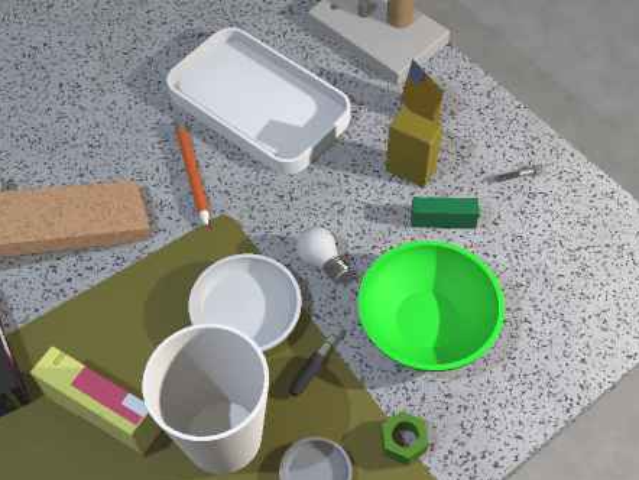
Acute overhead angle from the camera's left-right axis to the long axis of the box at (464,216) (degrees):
2°
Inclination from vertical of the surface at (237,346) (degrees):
7°
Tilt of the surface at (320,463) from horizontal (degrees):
0°
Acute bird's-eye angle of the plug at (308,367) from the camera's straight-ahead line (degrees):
35°
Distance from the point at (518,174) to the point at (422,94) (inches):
4.4 in
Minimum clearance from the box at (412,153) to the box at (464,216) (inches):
1.0 in
